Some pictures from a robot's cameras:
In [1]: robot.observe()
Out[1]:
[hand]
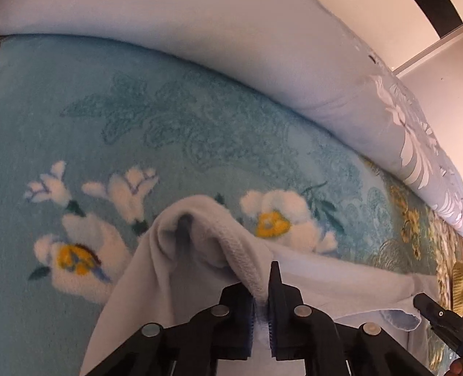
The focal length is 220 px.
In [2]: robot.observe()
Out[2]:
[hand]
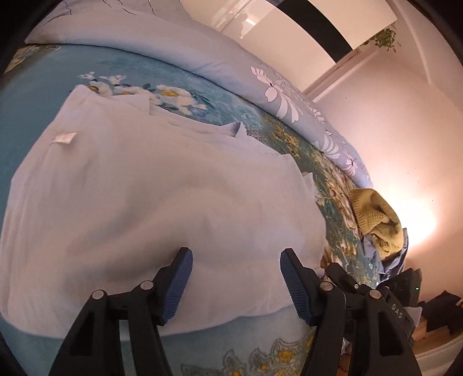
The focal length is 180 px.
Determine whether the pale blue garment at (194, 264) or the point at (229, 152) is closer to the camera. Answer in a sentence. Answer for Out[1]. I'd say the pale blue garment at (194, 264).
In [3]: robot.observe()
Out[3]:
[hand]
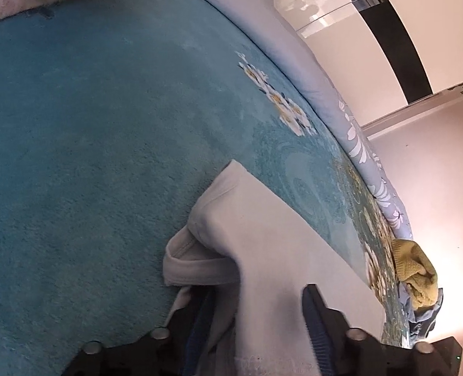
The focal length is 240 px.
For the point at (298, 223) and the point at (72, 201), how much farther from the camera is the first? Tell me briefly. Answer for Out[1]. Around 6.3 centimeters, I think.
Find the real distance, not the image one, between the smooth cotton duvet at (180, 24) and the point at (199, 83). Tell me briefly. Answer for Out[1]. Roughly 6.1 centimeters.
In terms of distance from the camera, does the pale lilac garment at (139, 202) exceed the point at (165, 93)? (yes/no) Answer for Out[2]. no
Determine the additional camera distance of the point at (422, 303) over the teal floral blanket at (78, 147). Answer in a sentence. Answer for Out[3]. The point at (422, 303) is 41.5 centimeters farther back.
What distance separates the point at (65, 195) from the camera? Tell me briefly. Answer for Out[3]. Depth: 9.1 centimeters.
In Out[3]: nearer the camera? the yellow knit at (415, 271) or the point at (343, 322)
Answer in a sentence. I'd say the point at (343, 322).
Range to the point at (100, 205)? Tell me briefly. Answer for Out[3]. Roughly 10.3 centimeters from the viewpoint.
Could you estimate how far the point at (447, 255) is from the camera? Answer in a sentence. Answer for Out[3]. Its depth is about 149.7 centimeters.
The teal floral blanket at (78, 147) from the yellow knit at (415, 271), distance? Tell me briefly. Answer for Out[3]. Close to 87.1 centimeters.
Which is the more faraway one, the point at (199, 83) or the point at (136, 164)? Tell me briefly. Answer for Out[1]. The point at (199, 83), by depth.
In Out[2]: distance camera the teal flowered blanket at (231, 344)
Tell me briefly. Looks like 11.6 centimeters.
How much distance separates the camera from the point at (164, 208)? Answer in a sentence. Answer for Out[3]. The camera is 13.1 centimeters from the point at (164, 208).
